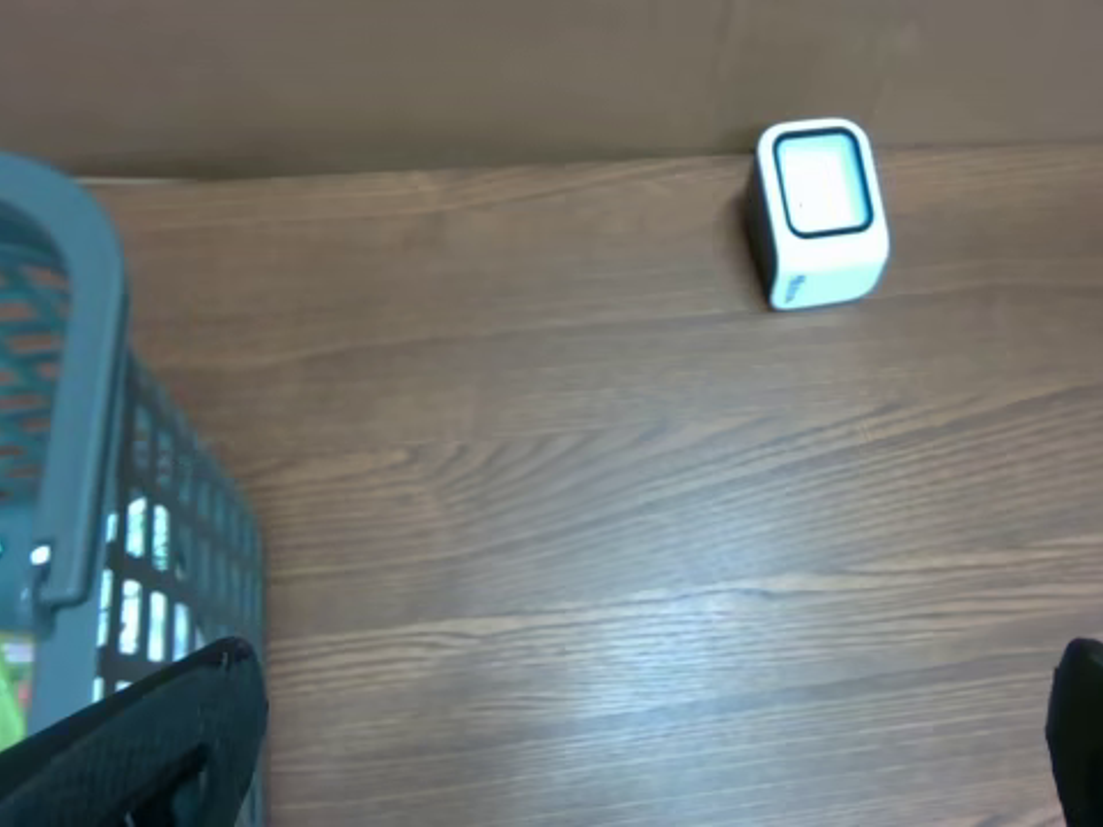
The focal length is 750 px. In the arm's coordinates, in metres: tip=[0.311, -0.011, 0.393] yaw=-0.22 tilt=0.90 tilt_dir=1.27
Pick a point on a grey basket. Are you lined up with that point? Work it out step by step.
Grey basket: at (58, 462)
Spot straight below the gripper: (567, 749)
Offset right in the image ≈ -0.166 m
Offset up in the image ≈ 0.073 m
Image right, in the arm's axes = (cos(yaw), sin(yaw)) = (cos(-0.22), sin(-0.22)) = (0.976, -0.218)
Image up, in the arm's axes = (-sin(yaw), cos(yaw)) = (0.218, 0.976)
Move = offset right × image right + offset up × image up = -0.166 × (0.976, -0.218) + 0.073 × (0.218, 0.976) = (-0.146, 0.107) m
Goal = tip + move = (0.311, -0.011) + (-0.146, 0.107) = (0.165, 0.096) m
Length of the move = √((-0.146)² + 0.107²) = 0.181 m
Lined up (within 0.02 m)? 0.181 ≥ 0.02, so no
